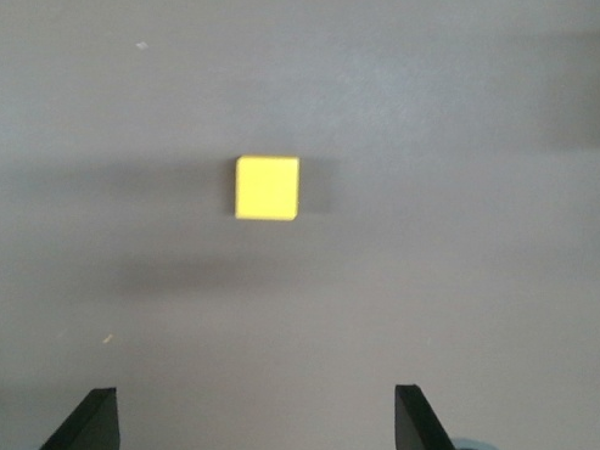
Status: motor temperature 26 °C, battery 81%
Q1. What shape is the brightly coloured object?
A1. Square, like a cube

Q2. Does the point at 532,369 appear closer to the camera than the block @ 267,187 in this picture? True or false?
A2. false

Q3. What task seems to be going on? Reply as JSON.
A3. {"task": "positioning a gripper, possibly to pick up an object from a flat surface"}

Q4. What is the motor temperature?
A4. 26 °C

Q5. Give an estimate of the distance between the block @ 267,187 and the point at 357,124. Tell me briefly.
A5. Roughly 11 centimeters in a straight line.

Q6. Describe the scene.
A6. A small yellow block sits on a plain grey surface, with soft shadows around it. Two dark gripper fingers show at the bottom edge, and part of a bluish-grey object peeks in near the right one. A few tiny pale specks are also visible on the surface.

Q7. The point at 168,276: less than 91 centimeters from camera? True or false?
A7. true

